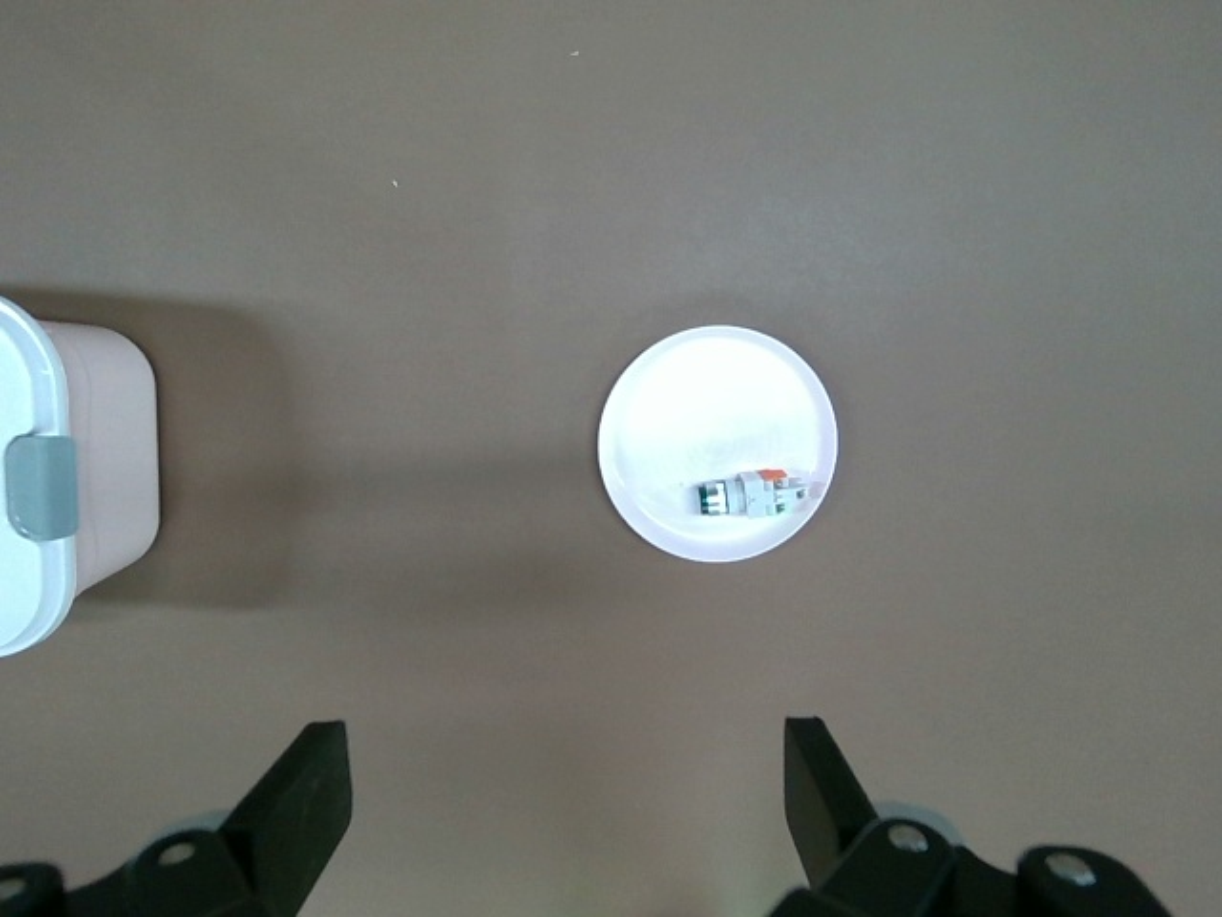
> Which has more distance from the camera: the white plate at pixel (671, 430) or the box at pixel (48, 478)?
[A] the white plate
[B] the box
A
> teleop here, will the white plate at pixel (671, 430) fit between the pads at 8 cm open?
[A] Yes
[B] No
B
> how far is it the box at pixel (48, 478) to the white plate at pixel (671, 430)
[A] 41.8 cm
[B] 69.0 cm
A
